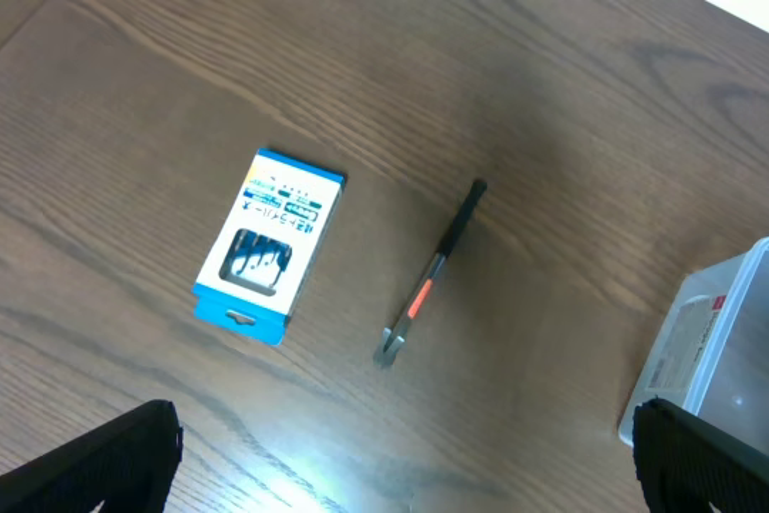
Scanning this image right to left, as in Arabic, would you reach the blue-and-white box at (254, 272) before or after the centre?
After
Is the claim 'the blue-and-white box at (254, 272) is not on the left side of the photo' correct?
No
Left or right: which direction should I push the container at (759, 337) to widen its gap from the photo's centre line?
Right
